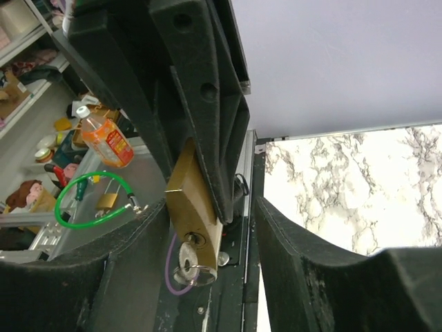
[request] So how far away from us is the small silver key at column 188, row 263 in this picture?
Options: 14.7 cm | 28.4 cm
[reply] 14.7 cm
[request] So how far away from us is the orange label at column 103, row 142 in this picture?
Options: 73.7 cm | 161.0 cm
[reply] 73.7 cm
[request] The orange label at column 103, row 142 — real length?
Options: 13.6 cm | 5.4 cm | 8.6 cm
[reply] 13.6 cm
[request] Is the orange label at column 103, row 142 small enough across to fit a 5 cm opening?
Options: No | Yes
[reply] No
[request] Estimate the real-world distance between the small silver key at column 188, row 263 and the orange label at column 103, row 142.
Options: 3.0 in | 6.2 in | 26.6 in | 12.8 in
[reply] 26.6 in
